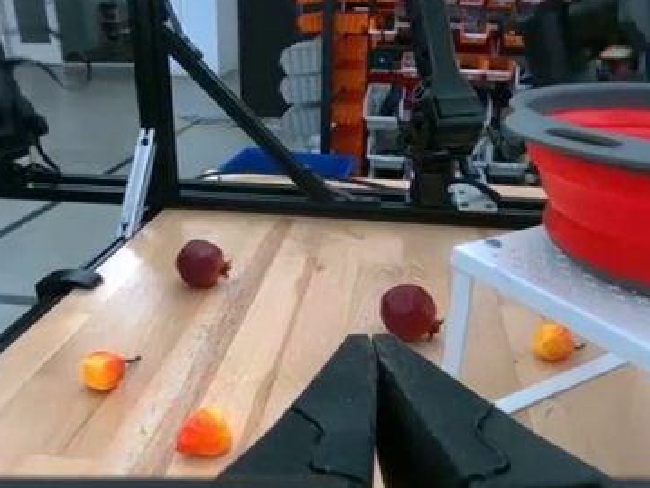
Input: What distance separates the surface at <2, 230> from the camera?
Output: The surface at <2, 230> sits about 2.870 m away.
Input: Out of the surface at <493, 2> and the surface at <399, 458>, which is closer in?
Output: The surface at <399, 458> sits closer.
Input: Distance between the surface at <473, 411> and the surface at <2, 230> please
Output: The distance is about 3.240 m.
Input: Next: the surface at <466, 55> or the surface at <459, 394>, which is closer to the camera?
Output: That's the surface at <459, 394>.
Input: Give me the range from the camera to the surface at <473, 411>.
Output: The surface at <473, 411> sits about 0.073 m away.
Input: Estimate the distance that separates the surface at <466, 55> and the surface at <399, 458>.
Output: It comes to 2.470 m.
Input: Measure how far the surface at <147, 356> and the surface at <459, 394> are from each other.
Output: Straight line: 0.433 m.
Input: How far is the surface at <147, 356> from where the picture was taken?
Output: 0.472 m or so.
